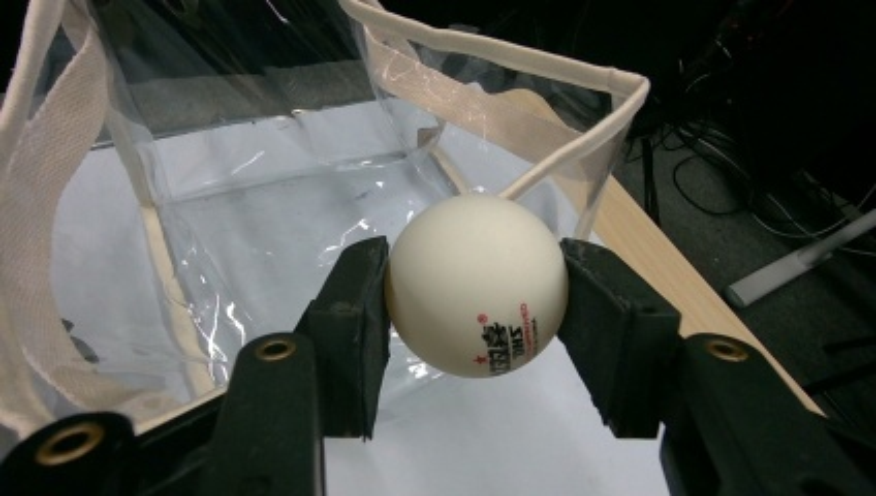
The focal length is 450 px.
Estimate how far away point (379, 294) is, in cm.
8.6
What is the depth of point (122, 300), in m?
0.291
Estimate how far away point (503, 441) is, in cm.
29.3
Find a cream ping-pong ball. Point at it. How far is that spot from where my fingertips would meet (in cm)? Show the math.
Where the fingertips would meet: at (472, 273), depth ≈ 11.2 cm
Cream ping-pong ball: at (476, 288), depth ≈ 8.0 cm
Forward = object depth − fingertip depth = 8.0 − 11.2 = -3.2 cm
Right of the fingertips ≈ -0.2 cm
Down from the fingertips ≈ 0.1 cm
Total distance = √(forward² + right² + down²) = √((-3.2)² + (-0.2)² + 0.1²) = 3.2 cm
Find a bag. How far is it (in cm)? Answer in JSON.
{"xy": [244, 135], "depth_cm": 39.0}
